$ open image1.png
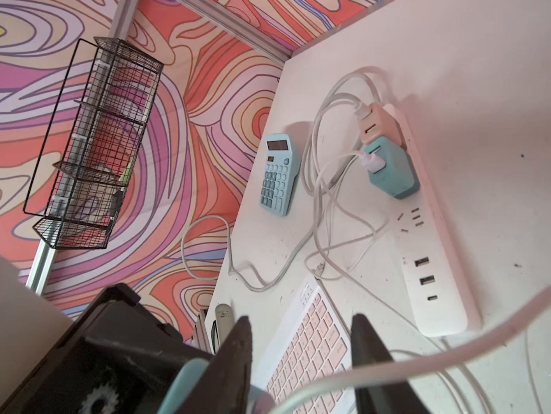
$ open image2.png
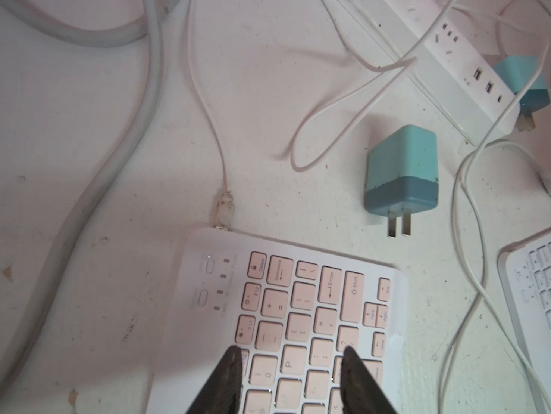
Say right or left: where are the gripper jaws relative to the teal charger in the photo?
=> left
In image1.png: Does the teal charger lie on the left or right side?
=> right
